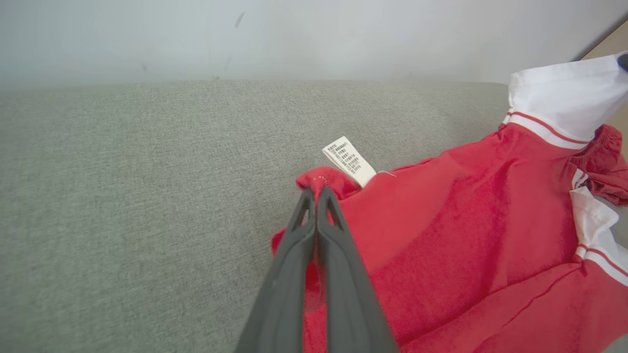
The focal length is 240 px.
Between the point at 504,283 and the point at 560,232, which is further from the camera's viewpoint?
the point at 560,232

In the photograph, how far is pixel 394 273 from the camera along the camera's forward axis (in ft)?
0.52

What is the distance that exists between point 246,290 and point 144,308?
0.05 meters

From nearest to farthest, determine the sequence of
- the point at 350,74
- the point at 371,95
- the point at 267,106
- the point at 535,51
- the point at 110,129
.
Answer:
the point at 110,129
the point at 267,106
the point at 371,95
the point at 350,74
the point at 535,51

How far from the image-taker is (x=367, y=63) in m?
0.42

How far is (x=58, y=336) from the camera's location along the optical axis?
0.10m

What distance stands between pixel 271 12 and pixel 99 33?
0.606 ft

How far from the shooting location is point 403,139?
240 mm

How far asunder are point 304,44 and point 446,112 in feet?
0.71

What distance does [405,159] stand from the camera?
0.737 feet

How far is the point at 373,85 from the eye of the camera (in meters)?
0.29

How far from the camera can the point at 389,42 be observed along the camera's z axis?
15.94 inches

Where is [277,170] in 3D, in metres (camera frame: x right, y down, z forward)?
(-0.027, -0.012, 0.175)

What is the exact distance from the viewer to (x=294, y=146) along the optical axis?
0.19 m

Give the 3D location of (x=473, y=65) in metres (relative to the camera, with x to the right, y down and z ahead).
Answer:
(0.378, -0.289, 0.560)

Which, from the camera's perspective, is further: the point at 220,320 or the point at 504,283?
the point at 504,283

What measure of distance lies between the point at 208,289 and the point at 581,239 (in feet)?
1.10
